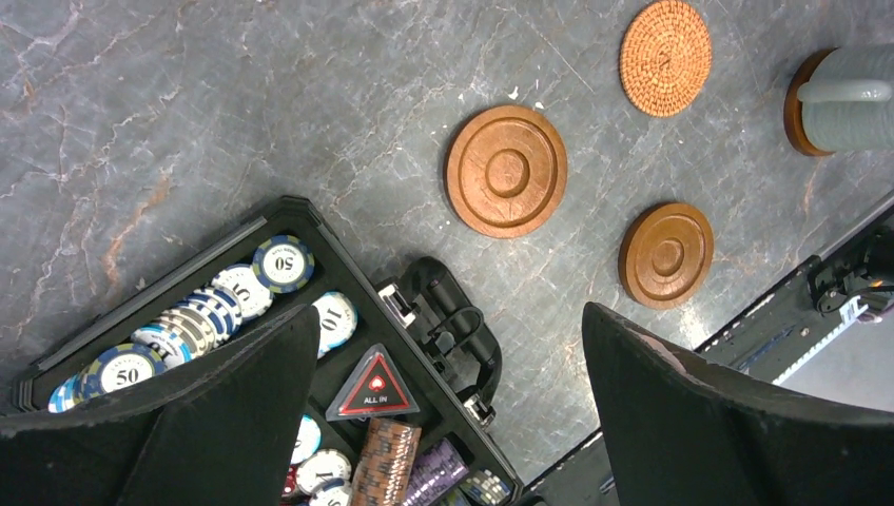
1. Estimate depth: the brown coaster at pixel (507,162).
382 millimetres
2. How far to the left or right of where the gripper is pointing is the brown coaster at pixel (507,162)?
Right 48 millimetres
